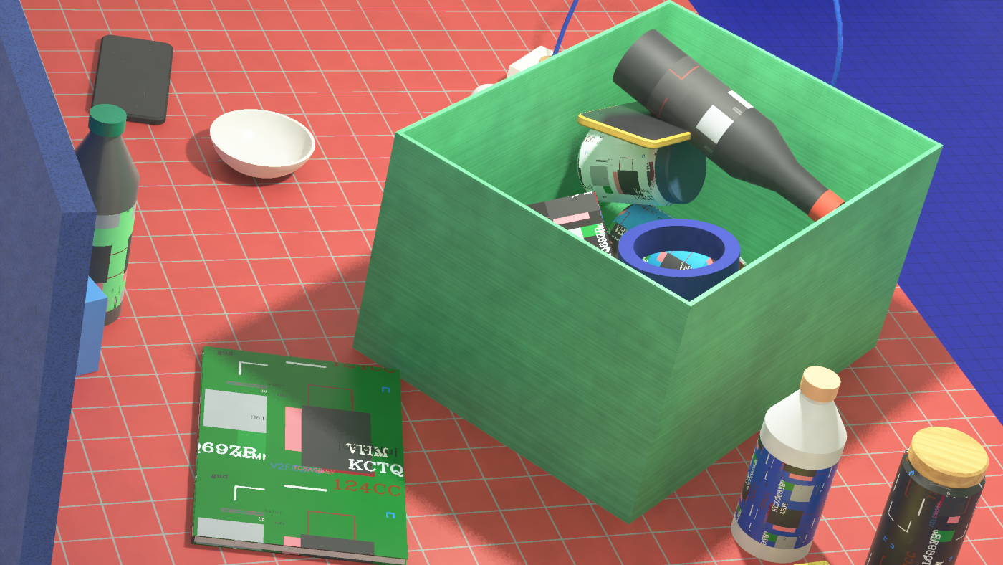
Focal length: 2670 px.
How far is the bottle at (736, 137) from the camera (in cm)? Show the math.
Physical span ≈ 22.9 cm
Edges: (627, 50), (830, 212)
Span in pixels = √((830 − 627)² + (212 − 50)²) = 260 px
Depth = focal length × physical span / span in pixels = 2670 × 22.9 / 260 = 235.2 cm
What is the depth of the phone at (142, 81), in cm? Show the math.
Physical span ≈ 7.1 cm
Edges: (96, 74), (169, 85)
Span in pixels = √((169 − 96)² + (85 − 74)²) = 74 px
Depth = focal length × physical span / span in pixels = 2670 × 7.1 / 74 = 256.2 cm
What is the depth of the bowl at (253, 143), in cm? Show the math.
Physical span ≈ 9.5 cm
Edges: (213, 143), (314, 143)
Span in pixels = 314 − 213 = 101 px
Depth = focal length × physical span / span in pixels = 2670 × 9.5 / 101 = 251.1 cm
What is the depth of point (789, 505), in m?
2.135
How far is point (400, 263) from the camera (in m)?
2.228
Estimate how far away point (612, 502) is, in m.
2.174
